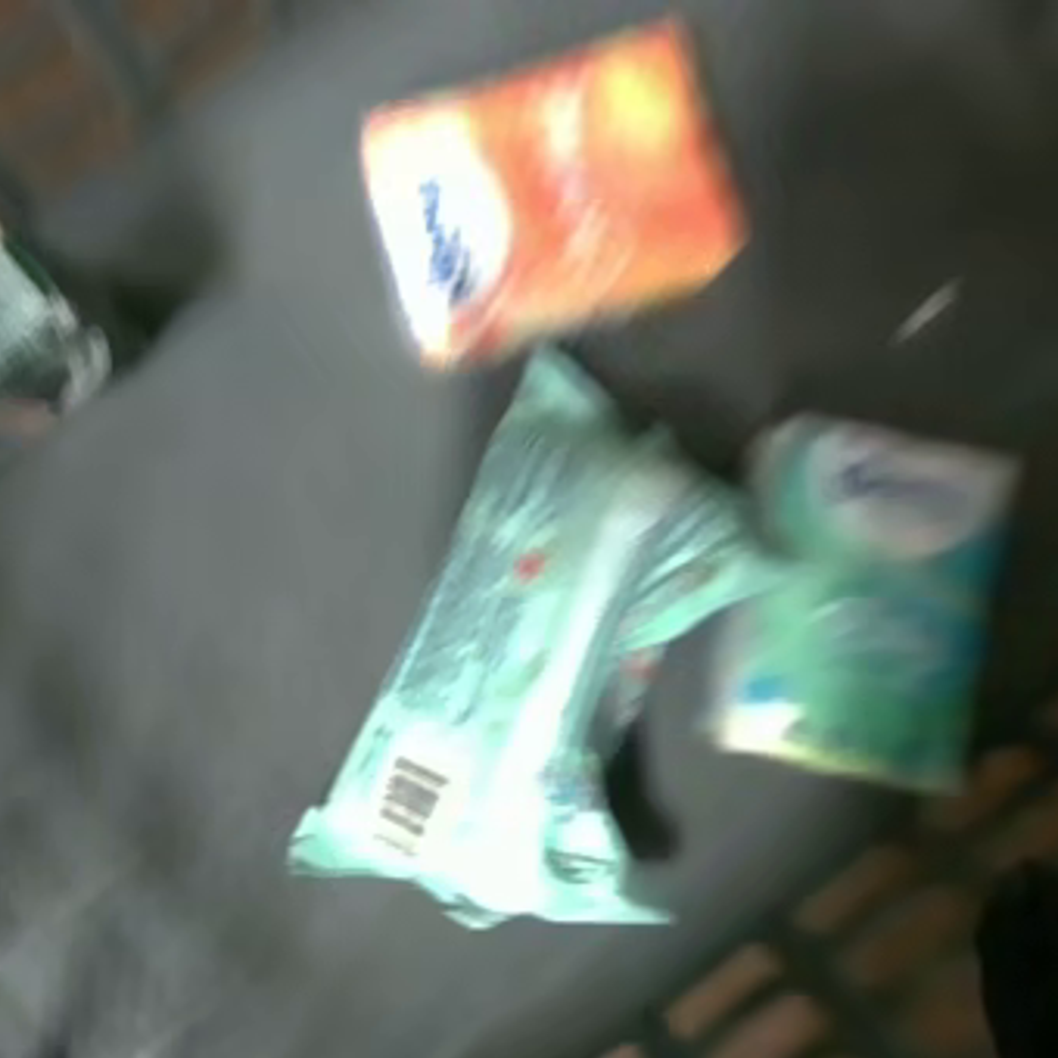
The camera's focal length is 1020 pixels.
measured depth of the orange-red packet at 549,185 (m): 0.218
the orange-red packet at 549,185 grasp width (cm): 7.5
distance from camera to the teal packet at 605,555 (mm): 211
